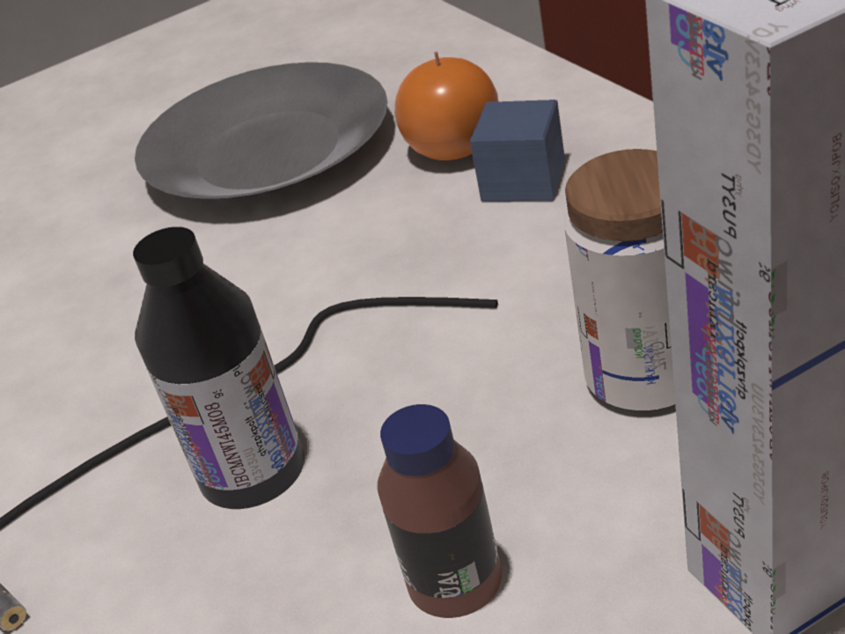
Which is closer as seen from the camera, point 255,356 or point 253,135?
point 255,356

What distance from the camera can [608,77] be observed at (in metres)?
1.358

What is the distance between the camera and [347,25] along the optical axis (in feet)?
3.512

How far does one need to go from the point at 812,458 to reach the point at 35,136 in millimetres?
769

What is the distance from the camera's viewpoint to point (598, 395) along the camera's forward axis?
631 millimetres

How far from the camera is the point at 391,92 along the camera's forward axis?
0.955 m

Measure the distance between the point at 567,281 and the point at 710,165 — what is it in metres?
0.344

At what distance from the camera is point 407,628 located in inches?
21.52

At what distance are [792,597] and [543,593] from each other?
11.4 cm

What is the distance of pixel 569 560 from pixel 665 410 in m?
0.108

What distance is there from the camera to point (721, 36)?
346mm

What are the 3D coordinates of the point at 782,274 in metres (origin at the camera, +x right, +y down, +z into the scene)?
(0.115, -0.014, 0.381)

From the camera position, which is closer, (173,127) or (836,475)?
(836,475)

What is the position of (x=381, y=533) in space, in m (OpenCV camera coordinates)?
(-0.020, 0.108, 0.594)

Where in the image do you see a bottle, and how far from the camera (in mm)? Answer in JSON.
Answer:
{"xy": [214, 374], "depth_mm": 569}

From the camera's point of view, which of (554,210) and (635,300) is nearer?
(635,300)

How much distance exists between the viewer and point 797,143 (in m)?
0.354

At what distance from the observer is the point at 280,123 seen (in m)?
0.941
